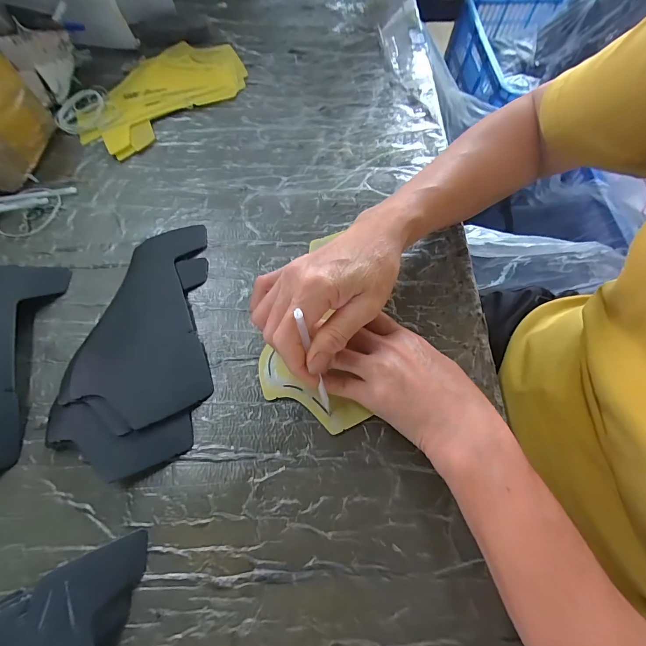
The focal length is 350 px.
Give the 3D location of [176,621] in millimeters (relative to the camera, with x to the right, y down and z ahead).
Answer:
(-98, 200, 232)

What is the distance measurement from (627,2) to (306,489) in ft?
3.389

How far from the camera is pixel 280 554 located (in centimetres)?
24.8

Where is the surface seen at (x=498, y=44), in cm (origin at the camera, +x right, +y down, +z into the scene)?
(46.3, -73.3, 91.3)

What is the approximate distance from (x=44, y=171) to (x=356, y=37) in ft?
1.420

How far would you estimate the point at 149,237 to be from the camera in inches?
13.89

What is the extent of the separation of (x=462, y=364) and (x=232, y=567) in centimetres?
23.8

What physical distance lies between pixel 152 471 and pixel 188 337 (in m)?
0.109

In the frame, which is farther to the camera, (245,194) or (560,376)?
(245,194)

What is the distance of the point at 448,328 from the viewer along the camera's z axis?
1.025 feet

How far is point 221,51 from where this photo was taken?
1.504 ft

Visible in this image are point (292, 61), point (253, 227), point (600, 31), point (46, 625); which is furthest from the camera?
point (600, 31)

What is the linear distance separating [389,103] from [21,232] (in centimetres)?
43.2

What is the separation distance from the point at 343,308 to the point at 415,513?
16.2 centimetres

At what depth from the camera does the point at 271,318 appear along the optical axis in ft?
0.789

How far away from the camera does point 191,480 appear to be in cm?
26.7

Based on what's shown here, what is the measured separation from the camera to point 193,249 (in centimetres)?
34.7

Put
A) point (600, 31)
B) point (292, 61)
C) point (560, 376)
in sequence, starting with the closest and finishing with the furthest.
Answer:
point (560, 376), point (292, 61), point (600, 31)

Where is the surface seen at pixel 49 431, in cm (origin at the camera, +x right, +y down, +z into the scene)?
(-21.5, 8.5, 27.2)

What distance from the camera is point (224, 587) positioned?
0.787 ft

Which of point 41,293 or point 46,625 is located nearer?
point 46,625

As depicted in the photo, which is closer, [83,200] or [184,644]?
[184,644]

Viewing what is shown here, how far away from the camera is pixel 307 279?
21.9cm
